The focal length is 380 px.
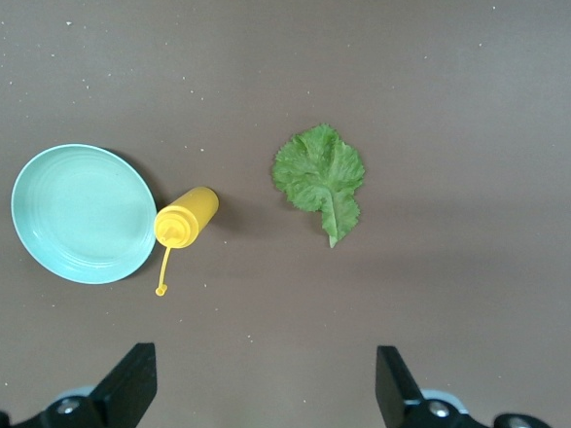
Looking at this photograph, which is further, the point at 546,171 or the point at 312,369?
the point at 312,369

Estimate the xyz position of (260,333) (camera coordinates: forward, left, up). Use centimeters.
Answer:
(58.9, 3.9, -18.7)

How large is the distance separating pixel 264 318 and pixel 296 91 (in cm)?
33.8

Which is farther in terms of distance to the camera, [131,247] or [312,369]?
[312,369]

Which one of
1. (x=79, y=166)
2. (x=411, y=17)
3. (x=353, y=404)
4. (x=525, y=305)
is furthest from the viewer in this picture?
(x=353, y=404)

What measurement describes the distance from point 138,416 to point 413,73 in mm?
497

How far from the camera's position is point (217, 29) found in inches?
19.06

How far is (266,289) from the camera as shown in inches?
22.49

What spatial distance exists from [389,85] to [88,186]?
436mm

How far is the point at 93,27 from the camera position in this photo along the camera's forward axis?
485mm

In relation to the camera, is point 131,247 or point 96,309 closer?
point 131,247

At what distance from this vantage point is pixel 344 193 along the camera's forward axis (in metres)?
0.527

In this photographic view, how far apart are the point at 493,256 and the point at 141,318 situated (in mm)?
546

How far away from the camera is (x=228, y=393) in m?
0.617

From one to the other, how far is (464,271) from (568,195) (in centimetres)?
18.3

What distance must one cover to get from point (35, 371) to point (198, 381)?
26.3 centimetres

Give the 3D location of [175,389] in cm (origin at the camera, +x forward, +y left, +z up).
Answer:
(61.6, 18.0, -28.9)

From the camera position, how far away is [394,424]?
4.60 inches

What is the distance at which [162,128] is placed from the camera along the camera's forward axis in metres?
0.515

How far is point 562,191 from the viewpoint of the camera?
53.0 cm

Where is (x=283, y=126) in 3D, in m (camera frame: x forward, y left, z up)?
(0.514, 0.002, 0.118)

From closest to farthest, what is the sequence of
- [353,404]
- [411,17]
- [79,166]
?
1. [411,17]
2. [79,166]
3. [353,404]

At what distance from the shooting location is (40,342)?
0.596 metres
